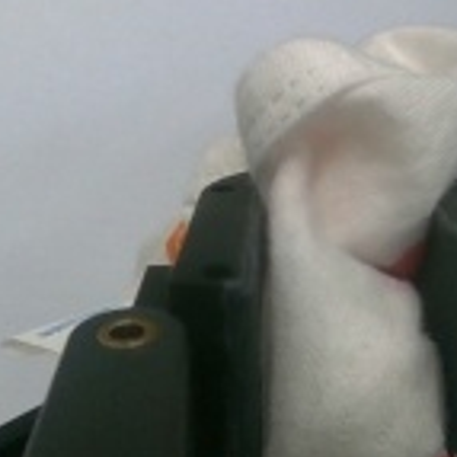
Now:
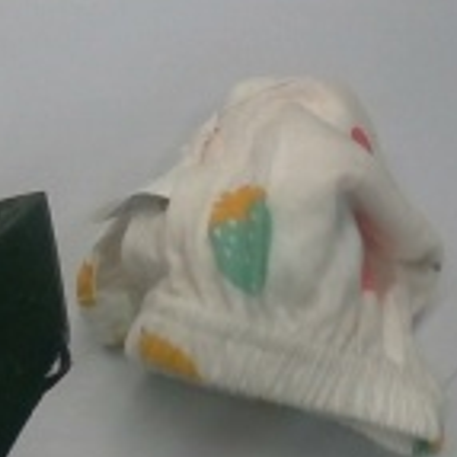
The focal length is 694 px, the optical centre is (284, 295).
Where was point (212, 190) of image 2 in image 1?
hidden
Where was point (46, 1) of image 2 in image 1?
[19, 34]
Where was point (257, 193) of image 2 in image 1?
hidden
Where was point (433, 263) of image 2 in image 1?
out of view
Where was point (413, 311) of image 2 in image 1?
out of view
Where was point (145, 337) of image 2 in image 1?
out of view
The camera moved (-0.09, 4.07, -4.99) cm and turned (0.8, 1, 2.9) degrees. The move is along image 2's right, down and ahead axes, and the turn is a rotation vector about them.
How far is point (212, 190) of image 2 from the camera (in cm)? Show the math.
In image 1: hidden, so can't triangulate
Depth by eye ≈ 17.9 cm
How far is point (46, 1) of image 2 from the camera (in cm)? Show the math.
In image 1: (19, 34)
Lens distortion: small
Corrected for the turn = (19, 34) rotated by (-0.8, -1, -2.9) degrees = (-6, 57)
Shift in y = 57 - 1 = 56 px
Pixels from centre = 57 - 295 = -238 px
Depth = (focal length · move down - pixels from centre · move ahead) / shift = (694 · 4.07 - (-238) · (-4.99)) / 56 = (2824.58 - 1187.62) / 56 = 1636.96 / 56 = 29.2 cm
